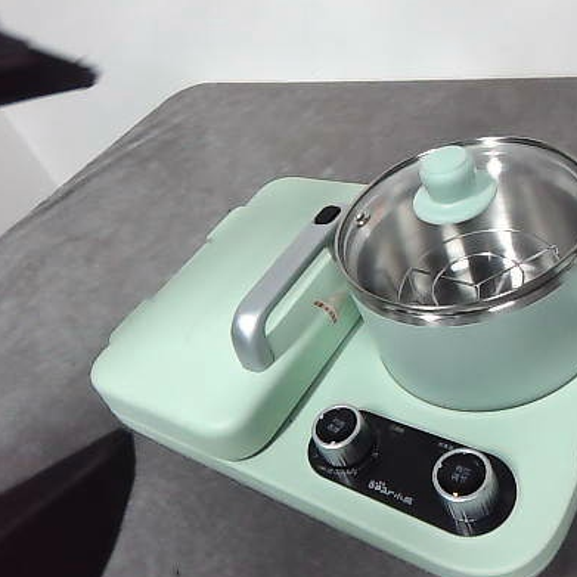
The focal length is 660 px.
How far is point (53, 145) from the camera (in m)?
1.487
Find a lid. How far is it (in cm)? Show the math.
Location: (470, 230)
Edges: (439, 148), (497, 311)
Apparent span = √((497 - 439)² + (311 - 148)²) = 173 px
True span ≈ 10.0 cm
Distance = focal length × true span / apparent span = 660 × 10.0 / 173 = 38.2 cm
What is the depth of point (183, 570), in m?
0.455
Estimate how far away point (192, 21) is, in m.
1.006
